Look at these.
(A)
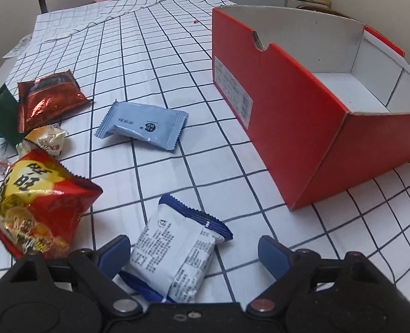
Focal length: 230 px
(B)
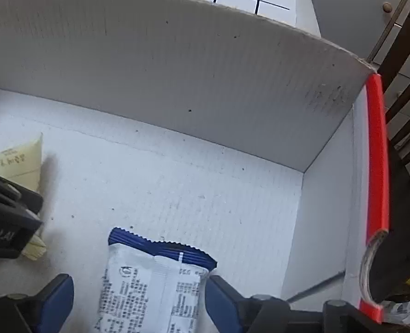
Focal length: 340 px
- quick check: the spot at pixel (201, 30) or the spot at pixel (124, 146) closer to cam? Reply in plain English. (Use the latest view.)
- Pretty sure it's the spot at pixel (201, 30).
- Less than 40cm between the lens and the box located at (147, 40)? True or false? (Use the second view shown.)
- True.
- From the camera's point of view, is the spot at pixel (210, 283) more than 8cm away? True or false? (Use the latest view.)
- True.
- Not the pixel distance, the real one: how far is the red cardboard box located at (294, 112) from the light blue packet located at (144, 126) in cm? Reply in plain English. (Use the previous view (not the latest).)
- Roughly 14.6cm in a straight line.
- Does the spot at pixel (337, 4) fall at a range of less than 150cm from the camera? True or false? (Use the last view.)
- True.
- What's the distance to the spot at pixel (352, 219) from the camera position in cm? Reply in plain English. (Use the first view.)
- 18.3cm from the camera.
